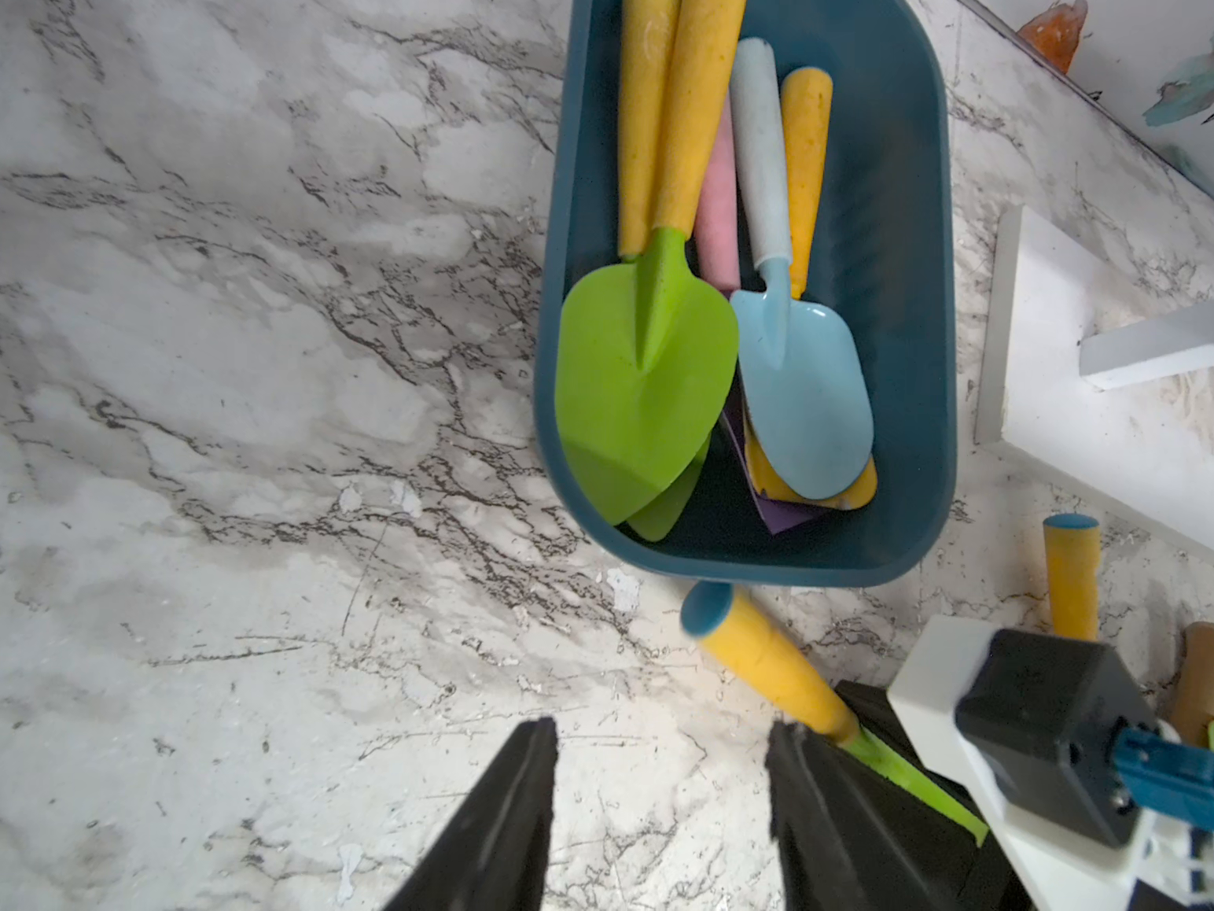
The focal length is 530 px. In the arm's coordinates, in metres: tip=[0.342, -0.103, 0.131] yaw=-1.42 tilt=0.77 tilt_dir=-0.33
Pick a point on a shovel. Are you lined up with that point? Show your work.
Shovel: pixel (797, 352)
Spot straight below the gripper: (535, 649)
Offset right in the image ≈ 0.106 m
Offset up in the image ≈ 0.115 m
Image right, in the arm's axes = (cos(yaw), sin(yaw)) = (cos(-1.42), sin(-1.42)) = (0.150, -0.989)
Image up, in the arm's axes = (-sin(yaw), cos(yaw)) = (0.989, 0.150)
Move = offset right × image right + offset up × image up = 0.106 × (0.150, -0.989) + 0.115 × (0.989, 0.150) = (0.130, -0.088) m
New position = tip + move = (0.342, -0.103) + (0.130, -0.088) = (0.472, -0.191) m
Length of the move = √(0.130² + (-0.088)²) = 0.157 m
Lined up (within 0.02 m)? 0.157 ≥ 0.02, so no
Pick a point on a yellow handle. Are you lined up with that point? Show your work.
Yellow handle: pixel (713, 4)
Spot straight below the gripper: (535, 649)
Offset right in the image ≈ 0.047 m
Offset up in the image ≈ 0.228 m
Image right, in the arm's axes = (cos(yaw), sin(yaw)) = (cos(-1.42), sin(-1.42)) = (0.150, -0.989)
Image up, in the arm's axes = (-sin(yaw), cos(yaw)) = (0.989, 0.150)
Move = offset right × image right + offset up × image up = 0.047 × (0.150, -0.989) + 0.228 × (0.989, 0.150) = (0.233, -0.012) m
New position = tip + move = (0.342, -0.103) + (0.233, -0.012) = (0.575, -0.115) m
Length of the move = √(0.233² + (-0.012)²) = 0.233 m
Lined up (within 0.02 m)? 0.233 ≥ 0.02, so no
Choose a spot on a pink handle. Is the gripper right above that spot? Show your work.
Pink handle: pixel (719, 188)
Spot straight below the gripper: (535, 649)
Offset right in the image ≈ 0.067 m
Offset up in the image ≈ 0.181 m
Image right, in the arm's axes = (cos(yaw), sin(yaw)) = (cos(-1.42), sin(-1.42)) = (0.150, -0.989)
Image up, in the arm's axes = (-sin(yaw), cos(yaw)) = (0.989, 0.150)
Move = offset right × image right + offset up × image up = 0.067 × (0.150, -0.989) + 0.181 × (0.989, 0.150) = (0.189, -0.039) m
New position = tip + move = (0.342, -0.103) + (0.189, -0.039) = (0.531, -0.142) m
Length of the move = √(0.189² + (-0.039)²) = 0.193 m
Lined up (within 0.02 m)? 0.193 ≥ 0.02, so no
